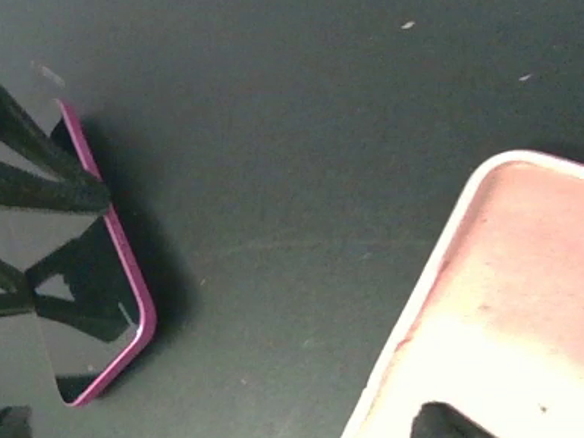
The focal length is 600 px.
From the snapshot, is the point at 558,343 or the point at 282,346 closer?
the point at 558,343

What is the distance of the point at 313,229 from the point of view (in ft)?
0.735

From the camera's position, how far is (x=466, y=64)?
0.208 m

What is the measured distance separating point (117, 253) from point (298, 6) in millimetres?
129

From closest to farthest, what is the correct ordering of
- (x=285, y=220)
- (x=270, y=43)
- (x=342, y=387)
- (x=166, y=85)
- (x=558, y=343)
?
(x=558, y=343) < (x=342, y=387) < (x=285, y=220) < (x=270, y=43) < (x=166, y=85)

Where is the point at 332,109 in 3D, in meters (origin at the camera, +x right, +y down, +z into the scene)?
(0.015, -0.041, 0.230)

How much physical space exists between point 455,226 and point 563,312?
1.48 inches

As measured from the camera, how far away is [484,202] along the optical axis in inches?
7.53

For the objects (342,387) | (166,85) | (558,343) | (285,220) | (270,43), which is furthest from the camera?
(166,85)

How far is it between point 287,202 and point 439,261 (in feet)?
0.216

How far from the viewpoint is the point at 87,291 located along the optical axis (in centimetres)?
26.1

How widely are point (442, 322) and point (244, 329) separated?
7.5 centimetres

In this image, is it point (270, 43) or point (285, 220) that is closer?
point (285, 220)

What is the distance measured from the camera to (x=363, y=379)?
0.204m

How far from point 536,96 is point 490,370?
8.5 centimetres

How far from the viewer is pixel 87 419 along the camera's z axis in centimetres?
26.1

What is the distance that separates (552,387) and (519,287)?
0.029 meters

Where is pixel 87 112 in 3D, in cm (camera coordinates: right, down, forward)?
(-10.8, -5.6, 30.3)

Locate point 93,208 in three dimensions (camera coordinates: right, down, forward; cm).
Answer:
(-8.4, -0.5, 24.5)

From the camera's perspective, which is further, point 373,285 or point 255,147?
point 255,147

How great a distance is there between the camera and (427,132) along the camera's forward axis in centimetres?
21.0

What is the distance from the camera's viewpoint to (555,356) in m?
0.176

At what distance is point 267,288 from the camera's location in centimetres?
22.9
